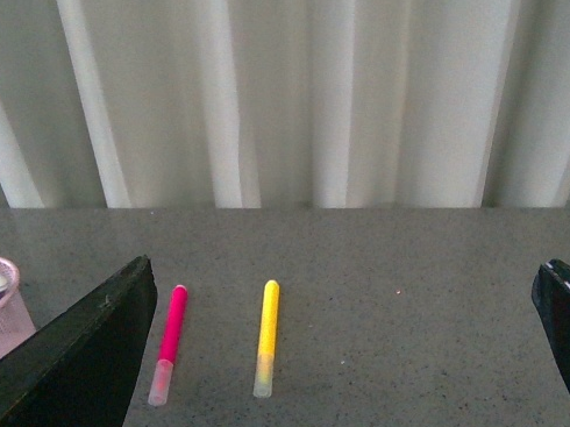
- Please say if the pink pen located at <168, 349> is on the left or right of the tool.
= left
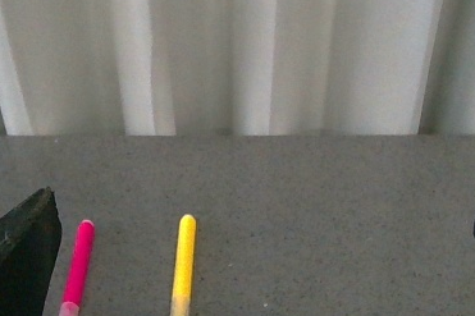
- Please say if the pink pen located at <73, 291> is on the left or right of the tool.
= left
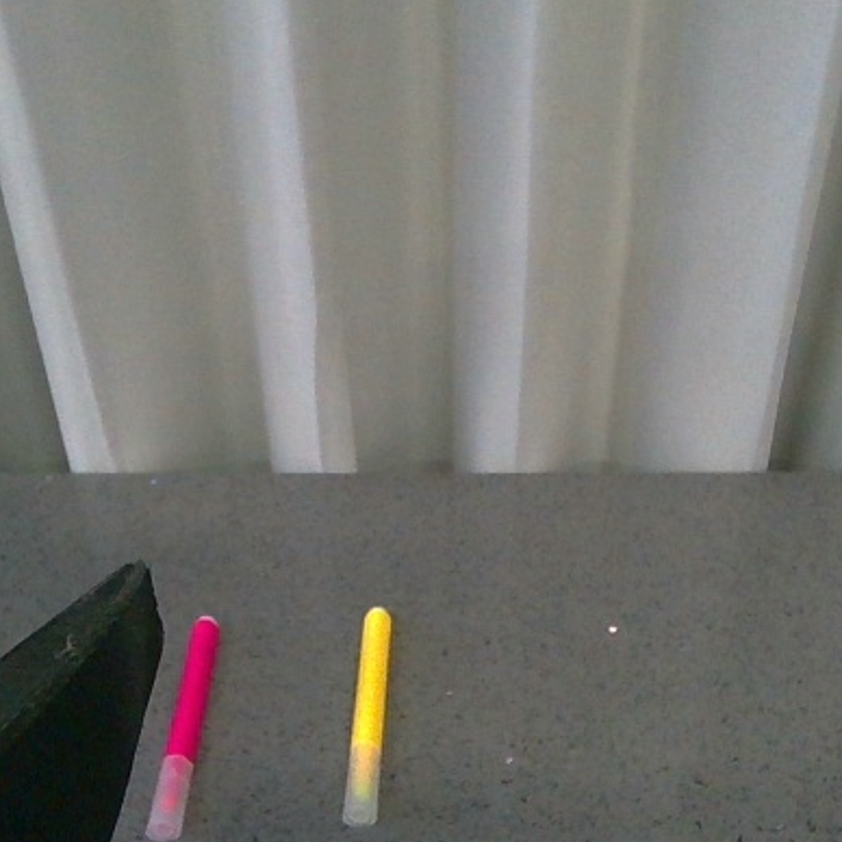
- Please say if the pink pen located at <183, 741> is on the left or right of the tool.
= left
